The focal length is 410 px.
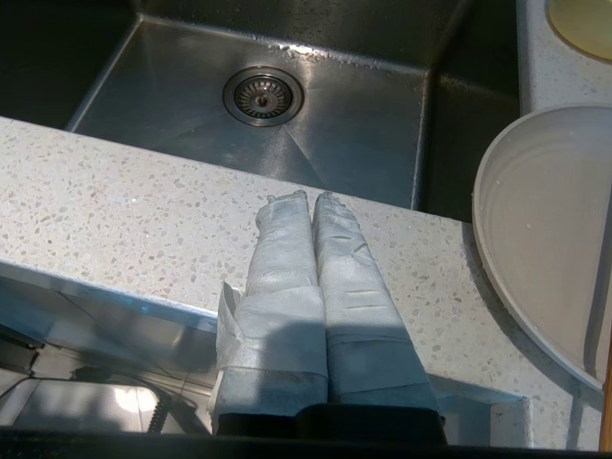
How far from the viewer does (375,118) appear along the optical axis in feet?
1.949

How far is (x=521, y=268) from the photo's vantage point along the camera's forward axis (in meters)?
0.243

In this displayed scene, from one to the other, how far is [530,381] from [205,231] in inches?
7.67

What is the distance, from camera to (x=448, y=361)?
8.77 inches

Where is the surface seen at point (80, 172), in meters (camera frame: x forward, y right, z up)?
(0.250, -0.145, 0.037)

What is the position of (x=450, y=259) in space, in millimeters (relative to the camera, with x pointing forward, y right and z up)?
(252, 85, -18)

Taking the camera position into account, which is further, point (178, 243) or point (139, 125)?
point (139, 125)

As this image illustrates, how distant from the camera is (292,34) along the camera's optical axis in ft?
2.105

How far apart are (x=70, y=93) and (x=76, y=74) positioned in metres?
0.028

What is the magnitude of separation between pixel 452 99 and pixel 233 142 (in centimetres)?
28.3

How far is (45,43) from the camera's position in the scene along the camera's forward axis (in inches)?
18.30

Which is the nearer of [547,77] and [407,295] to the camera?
[407,295]

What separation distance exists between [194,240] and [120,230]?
0.147ft

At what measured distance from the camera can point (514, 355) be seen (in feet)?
0.751

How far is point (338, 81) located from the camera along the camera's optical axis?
62.7cm

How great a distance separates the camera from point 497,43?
1.382 ft
